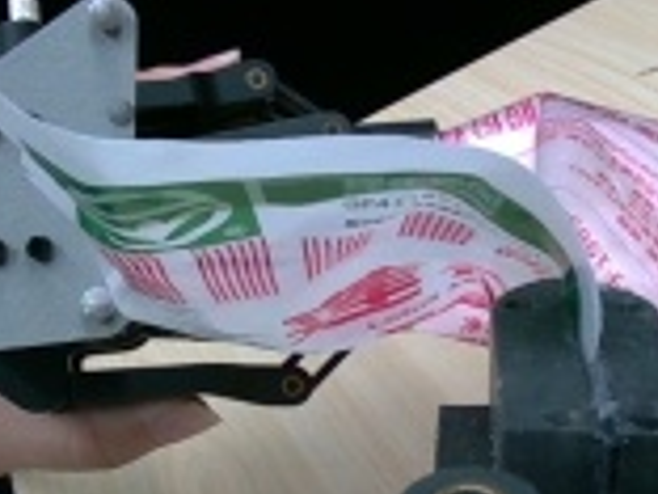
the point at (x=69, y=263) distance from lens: 0.165 m
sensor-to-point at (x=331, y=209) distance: 0.109 m
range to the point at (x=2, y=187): 0.163 m
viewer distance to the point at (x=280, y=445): 0.366 m
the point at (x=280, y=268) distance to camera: 0.125 m
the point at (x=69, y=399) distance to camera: 0.218 m
